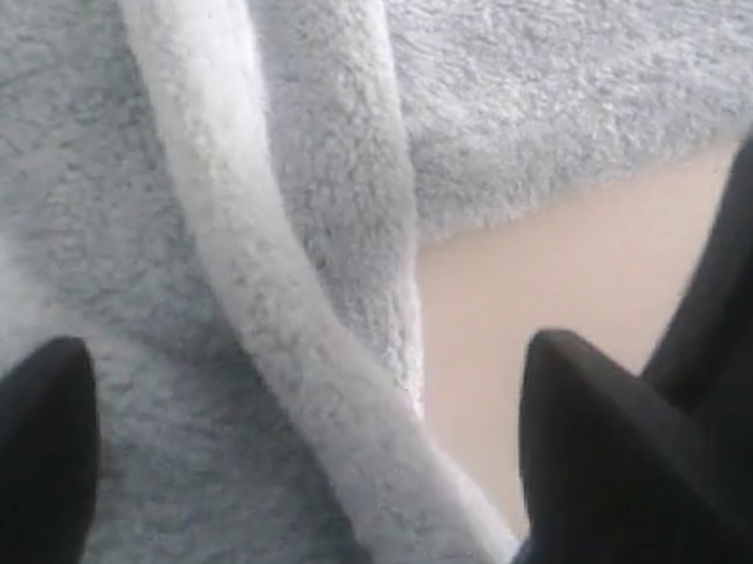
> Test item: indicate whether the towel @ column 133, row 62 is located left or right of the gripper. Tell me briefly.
The towel @ column 133, row 62 lies to the gripper's left.
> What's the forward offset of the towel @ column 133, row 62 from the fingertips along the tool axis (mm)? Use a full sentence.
Moving straight along its axis, the tool tip reaches the level of the towel @ column 133, row 62 after 54 mm.
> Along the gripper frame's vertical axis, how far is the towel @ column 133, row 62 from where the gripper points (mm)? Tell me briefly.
Shift 37 mm up.
